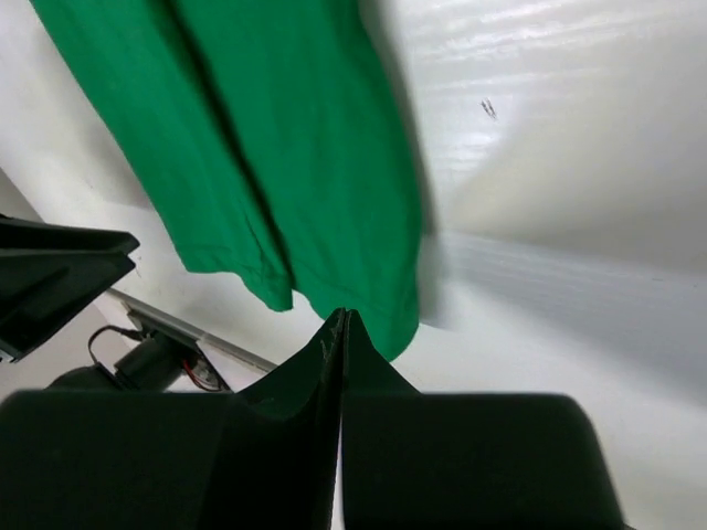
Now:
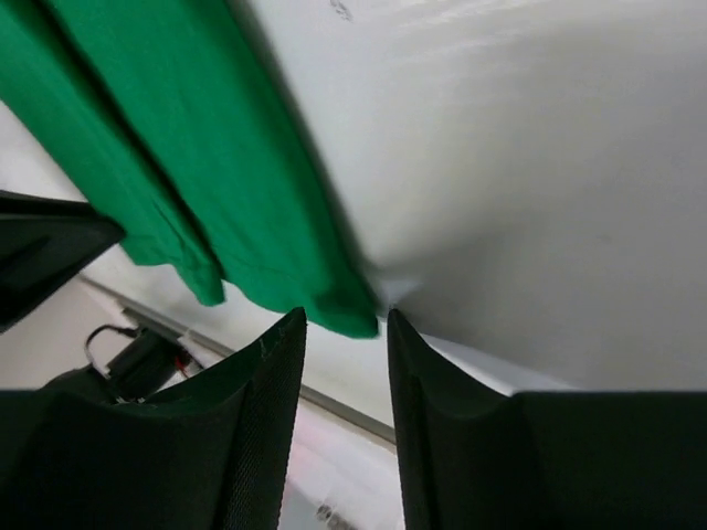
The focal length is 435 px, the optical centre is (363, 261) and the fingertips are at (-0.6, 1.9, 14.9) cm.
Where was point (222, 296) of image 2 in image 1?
[291, 303]
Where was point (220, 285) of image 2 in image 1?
[290, 294]
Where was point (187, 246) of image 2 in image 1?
[266, 258]
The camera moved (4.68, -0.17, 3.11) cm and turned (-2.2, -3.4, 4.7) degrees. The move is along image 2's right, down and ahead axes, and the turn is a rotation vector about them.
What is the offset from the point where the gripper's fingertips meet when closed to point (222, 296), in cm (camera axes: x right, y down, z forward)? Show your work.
In image 1: (291, 303)
Lens distortion: small
Corrected for the turn = (291, 303) rotated by (2.2, 3.4, -4.7) degrees = (320, 291)
Parallax in x = 320 - 222 = 98 px
Pixels from centre = 320 - 363 = -43 px
Depth = (focal length × move right - pixels from centre × move ahead) / parallax = (435 × 4.68 - (-43) × 3.11) / 98 = (2035.8 - (-133.73)) / 98 = 2169.53 / 98 = 22.1 cm
Right of the camera = (x - centre x) × depth / focal length = (222 - 363) × 22.1 / 435 = -7.2 cm
Down from the camera = (y - centre y) × depth / focal length = (296 - 261) × 22.1 / 435 = 1.8 cm
From the fingertips = (right, down, depth) - fingertips = (-7.2, 1.8, 22.1) - (-0.6, 1.9, 14.9) = (-6.6, -0.1, 7.2) cm
Between the fingers? no
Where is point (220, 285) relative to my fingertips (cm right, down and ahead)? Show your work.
In image 1: (290, 294)
Lens distortion: small
Corrected for the turn = (290, 294) rotated by (2.2, 3.4, -4.7) degrees = (319, 282)
Parallax in x = 319 - 220 = 99 px
Pixels from centre = 319 - 363 = -44 px
Depth = (focal length × move right - pixels from centre × move ahead) / parallax = (435 × 4.68 - (-44) × 3.11) / 99 = (2035.8 - (-136.84)) / 99 = 2172.64 / 99 = 21.9 cm
Right of the camera = (x - centre x) × depth / focal length = (220 - 363) × 21.9 / 435 = -7.2 cm
Down from the camera = (y - centre y) × depth / focal length = (285 - 261) × 21.9 / 435 = 1.2 cm
From the fingertips = (right, down, depth) - fingertips = (-7.2, 1.2, 21.9) - (-0.6, 1.9, 14.9) = (-6.6, -0.7, 7.0) cm
Between the fingers? no
